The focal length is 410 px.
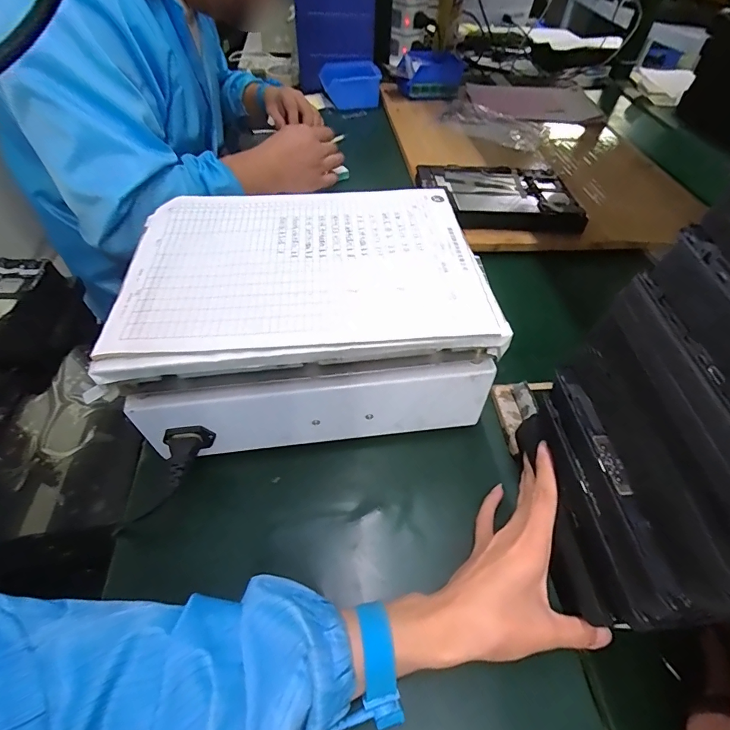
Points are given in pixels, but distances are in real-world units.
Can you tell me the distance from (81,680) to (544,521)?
0.30 meters

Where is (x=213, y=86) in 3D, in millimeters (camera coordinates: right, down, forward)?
(-267, -491, 717)

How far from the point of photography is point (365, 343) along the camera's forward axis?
290 millimetres

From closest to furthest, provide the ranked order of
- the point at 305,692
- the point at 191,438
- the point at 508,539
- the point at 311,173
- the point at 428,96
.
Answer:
the point at 305,692, the point at 508,539, the point at 191,438, the point at 311,173, the point at 428,96

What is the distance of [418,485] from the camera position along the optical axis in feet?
1.35

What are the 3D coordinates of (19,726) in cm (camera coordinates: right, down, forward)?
(-16.9, 17.7, 19.9)

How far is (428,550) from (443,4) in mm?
1341

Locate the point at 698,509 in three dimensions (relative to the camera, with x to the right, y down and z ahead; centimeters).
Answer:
(15.3, 6.6, 18.7)

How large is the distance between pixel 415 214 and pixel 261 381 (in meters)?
0.22

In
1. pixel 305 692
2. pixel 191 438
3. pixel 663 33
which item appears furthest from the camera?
pixel 663 33

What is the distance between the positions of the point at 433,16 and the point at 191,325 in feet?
4.13

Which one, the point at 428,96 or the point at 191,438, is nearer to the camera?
the point at 191,438

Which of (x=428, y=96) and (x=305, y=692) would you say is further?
(x=428, y=96)

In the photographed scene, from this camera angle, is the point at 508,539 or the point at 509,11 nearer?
the point at 508,539

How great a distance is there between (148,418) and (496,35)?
155.3 cm

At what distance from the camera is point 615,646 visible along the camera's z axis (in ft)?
0.97

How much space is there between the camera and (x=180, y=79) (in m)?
0.54

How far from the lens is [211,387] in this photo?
1.022 ft

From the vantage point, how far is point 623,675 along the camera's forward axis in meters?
0.28

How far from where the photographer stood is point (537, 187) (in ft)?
2.20

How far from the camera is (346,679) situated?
0.792ft

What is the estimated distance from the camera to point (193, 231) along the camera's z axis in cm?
38.2
